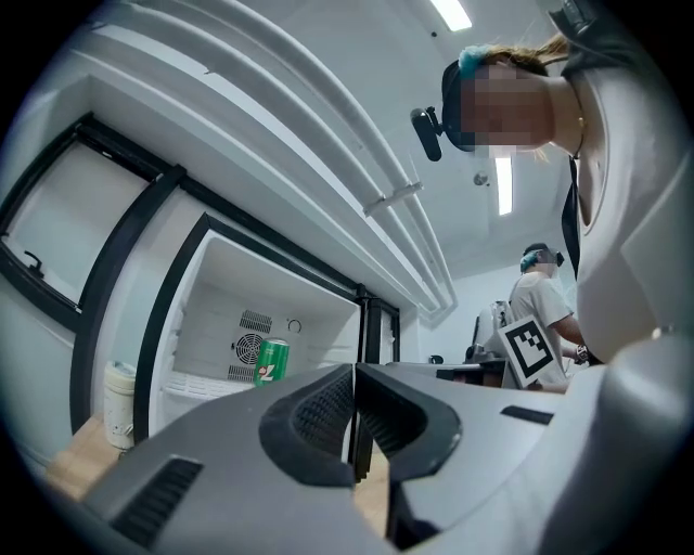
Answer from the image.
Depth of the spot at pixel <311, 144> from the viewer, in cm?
Maybe 70.1 cm.
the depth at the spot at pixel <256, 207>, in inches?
I'd say 34.0 in.
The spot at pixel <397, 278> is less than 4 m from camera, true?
yes
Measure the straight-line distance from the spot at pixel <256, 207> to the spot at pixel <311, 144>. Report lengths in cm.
Estimated: 48.1 cm.
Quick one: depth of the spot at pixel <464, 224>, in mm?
Estimated at 2499 mm.
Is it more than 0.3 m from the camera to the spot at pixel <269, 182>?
yes
